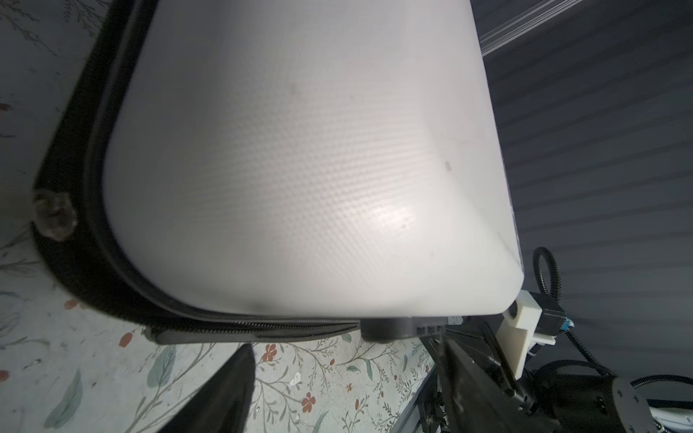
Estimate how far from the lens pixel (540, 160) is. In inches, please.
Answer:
25.3 inches
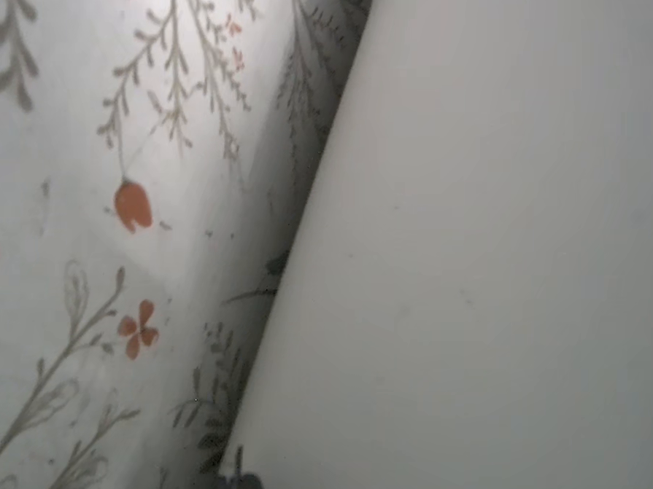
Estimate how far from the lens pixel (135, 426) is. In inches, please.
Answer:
4.3 inches
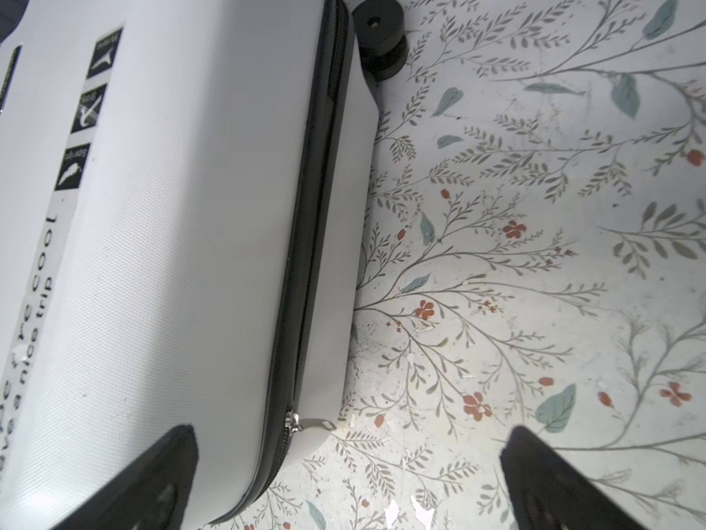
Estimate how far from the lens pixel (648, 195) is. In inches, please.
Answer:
8.2 inches
